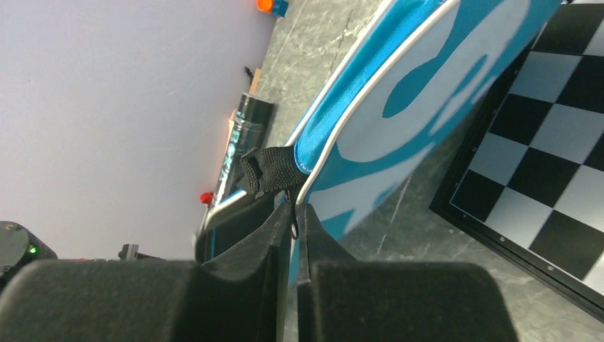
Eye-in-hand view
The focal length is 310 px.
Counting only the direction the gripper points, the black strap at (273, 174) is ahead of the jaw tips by 1.9 centimeters.
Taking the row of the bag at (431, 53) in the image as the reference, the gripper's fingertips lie below it.
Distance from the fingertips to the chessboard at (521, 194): 19.5 centimeters.
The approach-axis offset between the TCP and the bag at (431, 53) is 4.8 centimeters.
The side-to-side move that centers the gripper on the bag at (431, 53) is 6.2 centimeters right.
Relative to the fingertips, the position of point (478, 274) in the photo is lower.
